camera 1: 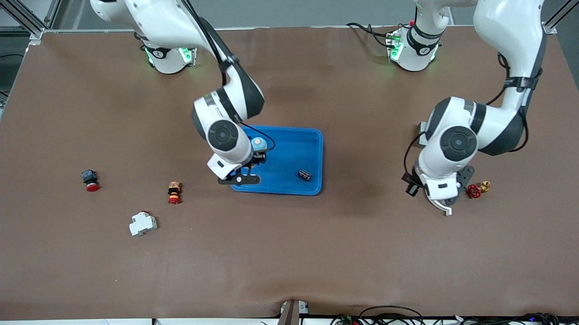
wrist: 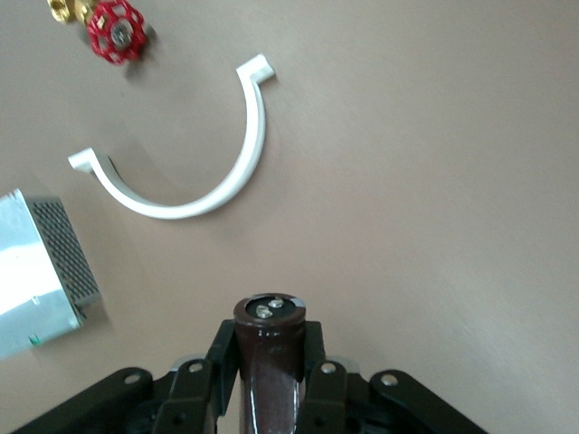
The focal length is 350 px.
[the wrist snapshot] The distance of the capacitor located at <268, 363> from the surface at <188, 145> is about 234mm.
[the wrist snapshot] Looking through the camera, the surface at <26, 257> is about 309mm away.
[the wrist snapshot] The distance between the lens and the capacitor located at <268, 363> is 140mm.
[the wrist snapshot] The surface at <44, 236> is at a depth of 311mm.
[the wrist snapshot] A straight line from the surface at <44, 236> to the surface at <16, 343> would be 103mm long.
